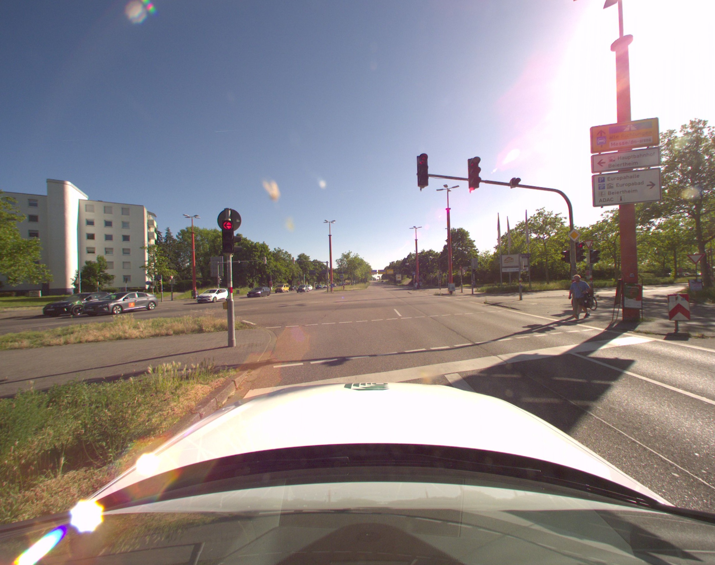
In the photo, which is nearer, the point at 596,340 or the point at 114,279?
the point at 596,340

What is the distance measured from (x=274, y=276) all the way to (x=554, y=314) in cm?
7141

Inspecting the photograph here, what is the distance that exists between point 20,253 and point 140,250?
2214cm

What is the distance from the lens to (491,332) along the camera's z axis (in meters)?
8.04

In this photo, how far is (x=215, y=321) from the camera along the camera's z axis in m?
9.91

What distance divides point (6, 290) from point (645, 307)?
84237 mm

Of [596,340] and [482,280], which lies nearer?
[596,340]

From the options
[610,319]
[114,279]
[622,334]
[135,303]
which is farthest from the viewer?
[114,279]

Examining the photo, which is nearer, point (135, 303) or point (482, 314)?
point (482, 314)

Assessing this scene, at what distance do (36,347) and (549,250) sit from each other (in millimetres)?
46603

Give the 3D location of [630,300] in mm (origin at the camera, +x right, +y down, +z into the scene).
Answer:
(17780, 1268, 17765)

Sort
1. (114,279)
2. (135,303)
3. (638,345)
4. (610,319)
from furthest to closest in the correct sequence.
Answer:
(114,279) > (135,303) > (610,319) > (638,345)

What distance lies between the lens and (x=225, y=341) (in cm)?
747

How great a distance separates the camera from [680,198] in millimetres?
21860

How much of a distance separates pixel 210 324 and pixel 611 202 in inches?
591

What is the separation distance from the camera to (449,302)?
1924cm

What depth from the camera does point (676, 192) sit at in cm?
2188

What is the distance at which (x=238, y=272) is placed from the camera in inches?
2624

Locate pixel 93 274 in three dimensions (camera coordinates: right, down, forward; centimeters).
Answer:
(-4339, -110, 4315)

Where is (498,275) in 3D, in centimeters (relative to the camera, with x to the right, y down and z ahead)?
(3361, -140, 6623)

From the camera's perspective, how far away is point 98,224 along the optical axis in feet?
175

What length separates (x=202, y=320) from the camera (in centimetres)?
981

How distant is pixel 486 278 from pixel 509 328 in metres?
62.8
